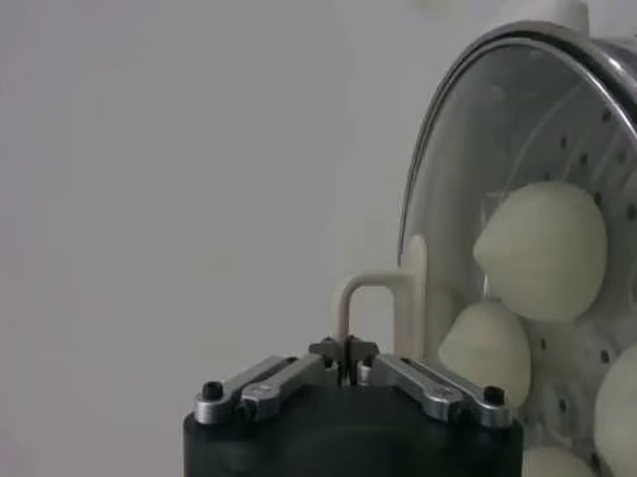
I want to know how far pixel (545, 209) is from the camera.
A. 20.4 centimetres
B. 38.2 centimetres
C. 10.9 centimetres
A
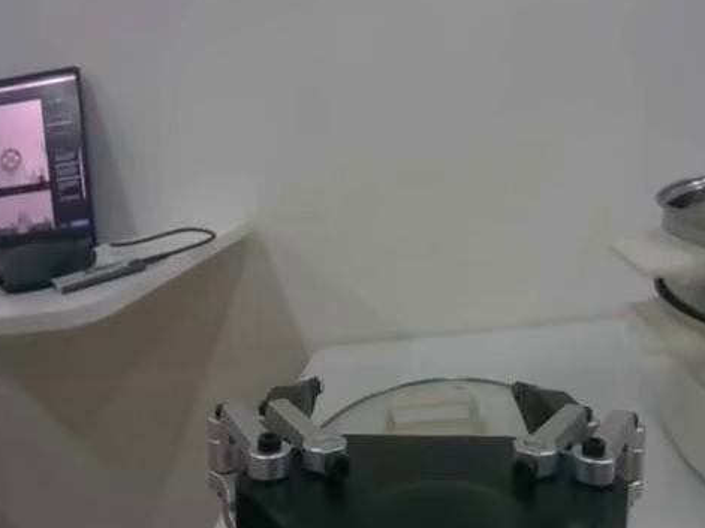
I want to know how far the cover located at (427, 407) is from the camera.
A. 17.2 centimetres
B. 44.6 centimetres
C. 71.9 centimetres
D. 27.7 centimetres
B
